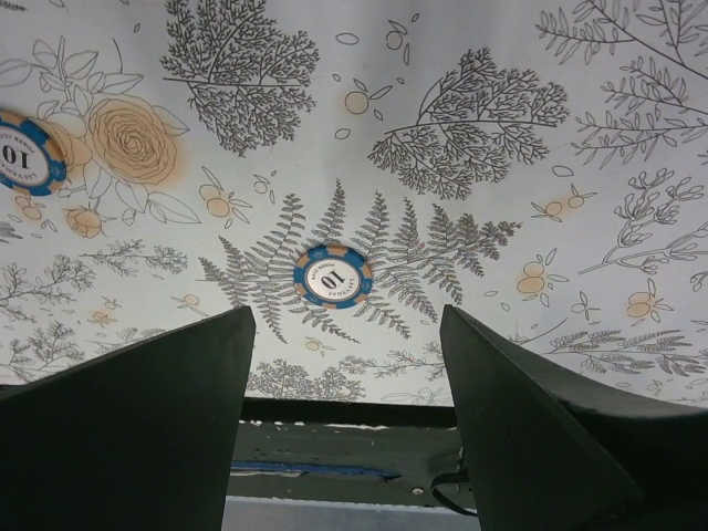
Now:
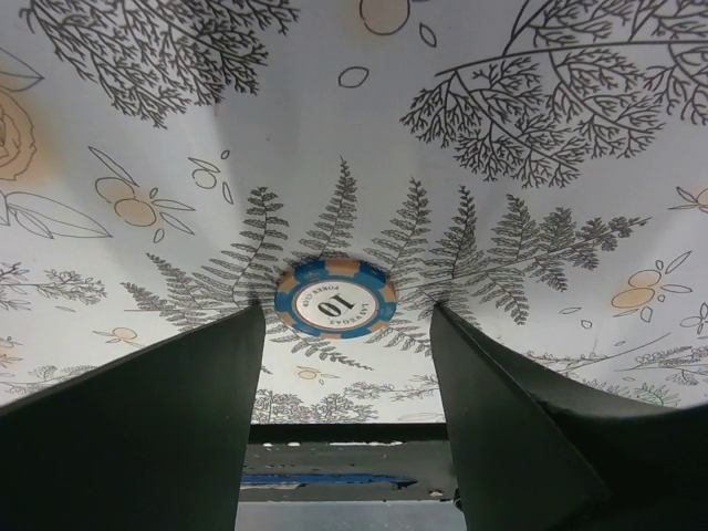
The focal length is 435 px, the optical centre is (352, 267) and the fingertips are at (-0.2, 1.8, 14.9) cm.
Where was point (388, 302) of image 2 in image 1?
[367, 278]
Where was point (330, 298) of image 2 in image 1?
[329, 273]
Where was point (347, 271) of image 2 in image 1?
[340, 252]
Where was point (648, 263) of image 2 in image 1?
[532, 257]
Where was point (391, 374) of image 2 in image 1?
[373, 348]
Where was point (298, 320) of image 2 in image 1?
[308, 290]
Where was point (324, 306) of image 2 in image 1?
[325, 279]
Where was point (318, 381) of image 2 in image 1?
[320, 352]
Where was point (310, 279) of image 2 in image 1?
[317, 257]
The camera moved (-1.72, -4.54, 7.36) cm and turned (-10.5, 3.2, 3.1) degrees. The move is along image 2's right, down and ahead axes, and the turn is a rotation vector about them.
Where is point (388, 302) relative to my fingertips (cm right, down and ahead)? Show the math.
Same point in image 1: (367, 278)
Lens distortion: small
Corrected for the turn = (367, 278) rotated by (10.5, -3.2, -3.1) degrees = (341, 198)
Disparity in y = 198 - 302 = -104 px
Pixels from centre = 198 - 267 = -69 px
Depth = (focal length * move down - pixels from centre * move ahead) / disparity = (435 * (-4.54) - (-69) * 7.36) / (-104) = (-1974.9 - (-507.84)) / (-104) = -1467.06 / (-104) = 14.1 cm
Right of the camera = (x - centre x) * depth / focal length = (388 - 352) * 14.1 / 435 = 1.2 cm
Down from the camera = (y - centre y) * depth / focal length = (302 - 267) * 14.1 / 435 = 1.1 cm
From the fingertips = (right, down, depth) - fingertips = (1.2, 1.1, 14.1) - (-0.2, 1.8, 14.9) = (1.4, -0.7, -0.8) cm
Would closing now pinch that exact spot? maybe
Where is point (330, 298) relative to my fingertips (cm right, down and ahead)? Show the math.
Same point in image 1: (329, 273)
Lens distortion: small
Corrected for the turn = (329, 273) rotated by (10.5, -3.2, -3.1) degrees = (302, 194)
Disparity in y = 194 - 298 = -104 px
Pixels from centre = 194 - 267 = -73 px
Depth = (focal length * move down - pixels from centre * move ahead) / disparity = (435 * (-4.54) - (-73) * 7.36) / (-104) = (-1974.9 - (-537.28)) / (-104) = -1437.62 / (-104) = 13.8 cm
Right of the camera = (x - centre x) * depth / focal length = (330 - 352) * 13.8 / 435 = -0.7 cm
Down from the camera = (y - centre y) * depth / focal length = (298 - 267) * 13.8 / 435 = 1.0 cm
From the fingertips = (right, down, depth) - fingertips = (-0.7, 1.0, 13.8) - (-0.2, 1.8, 14.9) = (-0.5, -0.8, -1.1) cm
Would closing now pinch that exact spot? maybe
